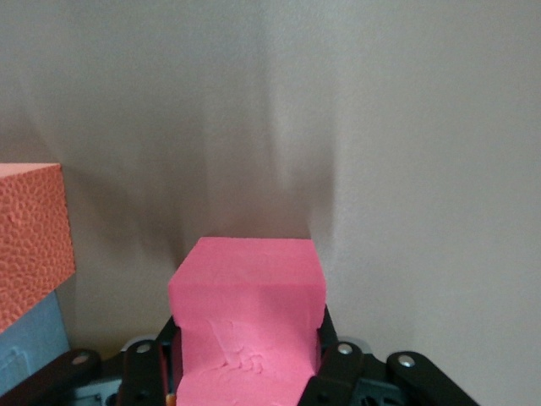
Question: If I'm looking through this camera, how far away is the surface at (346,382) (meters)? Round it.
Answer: roughly 0.09m

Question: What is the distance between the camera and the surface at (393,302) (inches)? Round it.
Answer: roughly 8in

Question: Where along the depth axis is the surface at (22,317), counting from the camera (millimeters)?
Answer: roughly 153mm

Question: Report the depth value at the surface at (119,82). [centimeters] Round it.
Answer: roughly 15cm

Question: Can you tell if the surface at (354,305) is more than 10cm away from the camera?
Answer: yes

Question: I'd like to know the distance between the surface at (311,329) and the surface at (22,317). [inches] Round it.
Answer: roughly 5in

